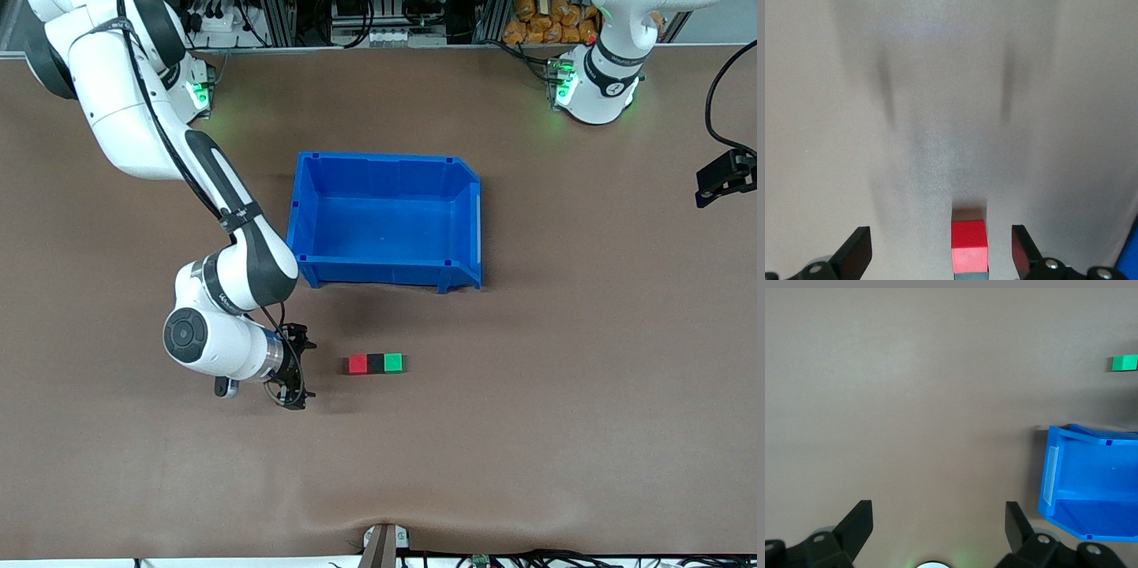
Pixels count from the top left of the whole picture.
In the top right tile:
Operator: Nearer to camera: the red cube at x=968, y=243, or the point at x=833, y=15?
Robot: The point at x=833, y=15 is nearer.
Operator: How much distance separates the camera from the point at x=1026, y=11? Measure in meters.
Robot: Somewhere near 0.170 m.
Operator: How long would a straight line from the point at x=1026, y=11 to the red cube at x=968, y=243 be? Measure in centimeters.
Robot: Best guess: 20.1 cm.
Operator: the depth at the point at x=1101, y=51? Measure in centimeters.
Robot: I'd say 18.2 cm.
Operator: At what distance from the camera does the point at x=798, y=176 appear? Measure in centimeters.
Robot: It's about 22.5 cm away.
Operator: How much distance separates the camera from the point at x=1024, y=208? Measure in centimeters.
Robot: 24.7 cm from the camera.
